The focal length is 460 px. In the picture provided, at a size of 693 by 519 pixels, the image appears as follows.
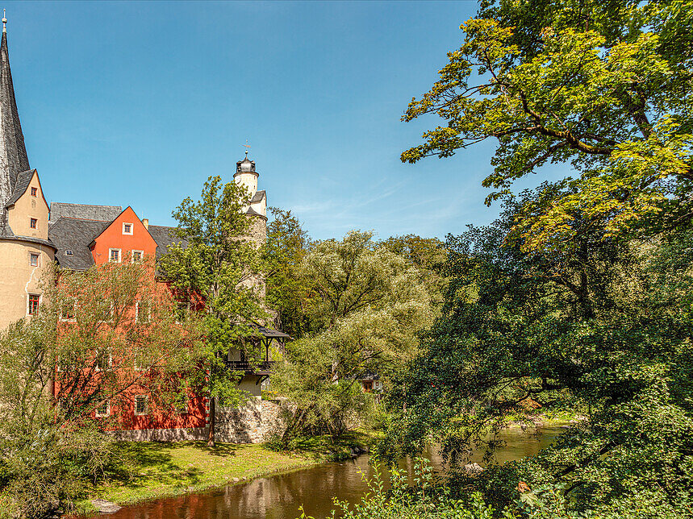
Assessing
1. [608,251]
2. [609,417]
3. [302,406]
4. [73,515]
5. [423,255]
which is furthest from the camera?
[423,255]

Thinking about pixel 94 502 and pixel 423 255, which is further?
pixel 423 255

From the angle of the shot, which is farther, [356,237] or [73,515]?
[356,237]

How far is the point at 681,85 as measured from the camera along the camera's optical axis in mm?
10006

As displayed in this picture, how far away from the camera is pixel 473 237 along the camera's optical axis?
1330 centimetres

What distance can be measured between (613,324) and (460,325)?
11.8ft

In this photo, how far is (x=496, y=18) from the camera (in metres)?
12.8

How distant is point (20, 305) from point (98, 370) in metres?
7.86

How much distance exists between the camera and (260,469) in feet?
81.5

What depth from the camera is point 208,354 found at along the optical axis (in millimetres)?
25301

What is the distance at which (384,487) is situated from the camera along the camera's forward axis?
2254cm

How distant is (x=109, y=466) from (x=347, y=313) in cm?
1749

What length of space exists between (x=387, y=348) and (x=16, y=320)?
68.2 ft

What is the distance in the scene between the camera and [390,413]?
13651mm

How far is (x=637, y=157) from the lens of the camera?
355 inches

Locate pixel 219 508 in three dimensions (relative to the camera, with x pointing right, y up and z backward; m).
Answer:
(-5.40, -10.61, -19.35)

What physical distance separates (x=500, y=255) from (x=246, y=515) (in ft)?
48.2

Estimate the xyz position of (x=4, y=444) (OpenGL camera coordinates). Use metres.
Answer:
(-13.08, -7.09, -16.85)

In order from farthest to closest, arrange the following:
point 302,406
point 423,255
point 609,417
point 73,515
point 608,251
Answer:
1. point 423,255
2. point 302,406
3. point 73,515
4. point 608,251
5. point 609,417

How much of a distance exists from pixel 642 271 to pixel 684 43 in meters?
5.03

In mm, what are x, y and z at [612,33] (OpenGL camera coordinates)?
(6033, 5153, -11024)

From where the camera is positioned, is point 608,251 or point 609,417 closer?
point 609,417

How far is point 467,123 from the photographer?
1137cm
